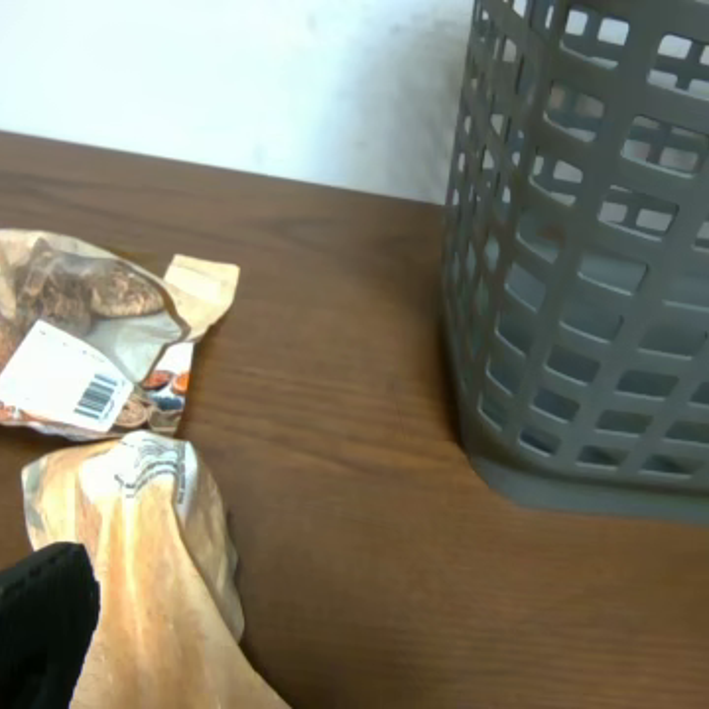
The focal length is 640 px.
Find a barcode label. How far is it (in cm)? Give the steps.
Location: (64, 383)
Opposite edges: (11, 356), (119, 409)
Apparent size = √((119 − 11)² + (409 − 356)²) = 120 px
Actual size ≈ 4.9 cm
Depth = focal length × actual size ÷ apparent size = 640 × 4.9 ÷ 120 = 26.1 cm
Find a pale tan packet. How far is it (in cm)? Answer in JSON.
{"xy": [121, 495], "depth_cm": 21.8}
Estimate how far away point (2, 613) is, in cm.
7.8
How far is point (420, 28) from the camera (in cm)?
52.3
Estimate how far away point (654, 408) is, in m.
0.259
